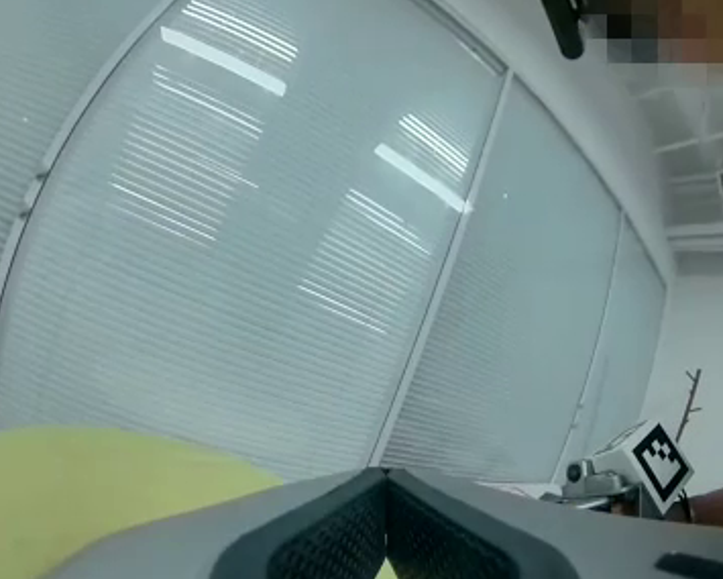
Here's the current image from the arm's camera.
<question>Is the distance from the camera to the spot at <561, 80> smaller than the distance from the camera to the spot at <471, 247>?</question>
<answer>No.</answer>
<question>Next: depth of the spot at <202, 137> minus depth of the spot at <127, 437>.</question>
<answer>13.9 cm.</answer>
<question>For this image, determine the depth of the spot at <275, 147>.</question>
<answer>75.3 cm.</answer>
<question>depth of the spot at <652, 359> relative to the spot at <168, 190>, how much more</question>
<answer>101.1 cm.</answer>
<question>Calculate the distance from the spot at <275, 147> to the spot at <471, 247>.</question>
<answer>66.3 cm.</answer>
